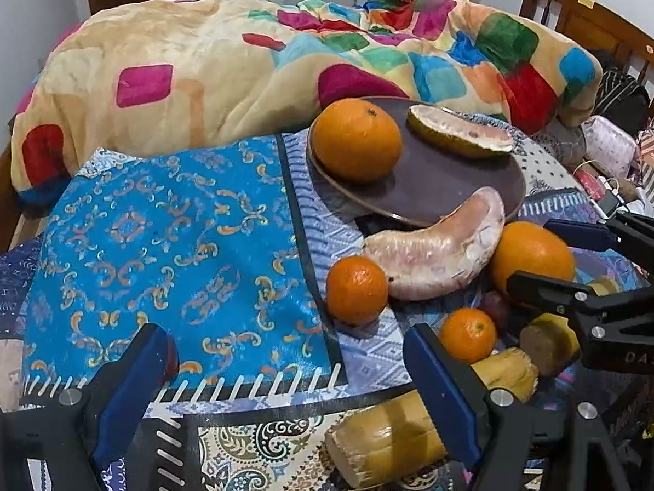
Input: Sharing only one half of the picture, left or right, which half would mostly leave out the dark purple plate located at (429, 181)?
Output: Left
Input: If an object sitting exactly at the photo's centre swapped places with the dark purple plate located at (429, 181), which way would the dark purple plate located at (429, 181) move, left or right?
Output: Left
